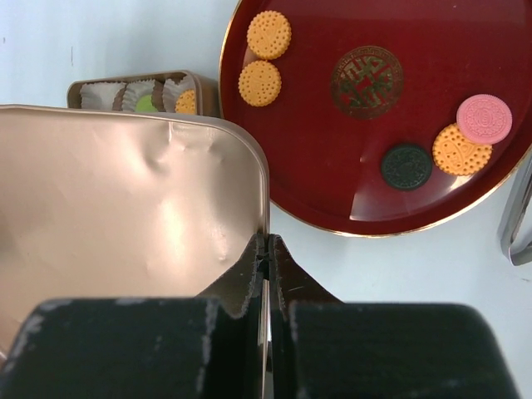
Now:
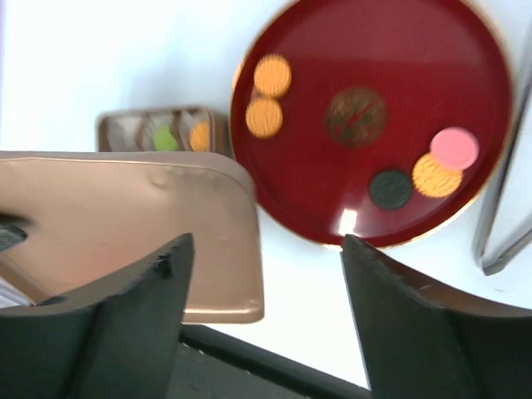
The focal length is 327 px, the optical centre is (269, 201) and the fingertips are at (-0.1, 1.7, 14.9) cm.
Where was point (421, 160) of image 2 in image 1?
[444, 131]
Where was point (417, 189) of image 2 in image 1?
[438, 165]
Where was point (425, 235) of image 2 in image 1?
[446, 219]
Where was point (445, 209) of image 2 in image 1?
[471, 188]
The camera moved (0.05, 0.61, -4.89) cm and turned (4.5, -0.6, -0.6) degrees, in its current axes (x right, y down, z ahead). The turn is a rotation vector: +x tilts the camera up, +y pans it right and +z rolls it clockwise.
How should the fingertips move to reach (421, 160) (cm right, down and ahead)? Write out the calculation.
Match in image 1: (444, 131)
Lens distortion: small
With the camera's turn undone = (444, 131) rotated by (-4.5, 0.6, 0.6) degrees = (447, 159)
Parallax in x = 447 − 421 = 26 px
Pixels from centre = 447 − 269 = 178 px
Depth = (focal length × move right − pixels from centre × move ahead) / parallax = (327 × 0.05 − 178 × (-4.89)) / 26 = (16.35 − (-870.42)) / 26 = 886.77 / 26 = 34.1 cm
Right of the camera ≈ 16.0 cm
Down from the camera ≈ -4.4 cm
From the fingertips = (right, down, depth) − fingertips = (16.0, -4.4, 34.1) − (-0.1, 1.7, 14.9) = (16.1, -6.1, 19.2) cm
Between the fingers? no
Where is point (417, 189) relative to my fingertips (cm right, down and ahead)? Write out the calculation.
Match in image 1: (438, 165)
Lens distortion: small
With the camera's turn undone = (438, 165) rotated by (-4.5, 0.6, 0.6) degrees = (442, 192)
Parallax in x = 442 − 417 = 25 px
Pixels from centre = 442 − 269 = 173 px
Depth = (focal length × move right − pixels from centre × move ahead) / parallax = (327 × 0.05 − 173 × (-4.89)) / 25 = (16.35 − (-845.97)) / 25 = 862.32 / 25 = 34.5 cm
Right of the camera ≈ 15.8 cm
Down from the camera ≈ -1.3 cm
From the fingertips = (right, down, depth) − fingertips = (15.8, -1.3, 34.5) − (-0.1, 1.7, 14.9) = (15.9, -3.0, 19.6) cm
Between the fingers? no
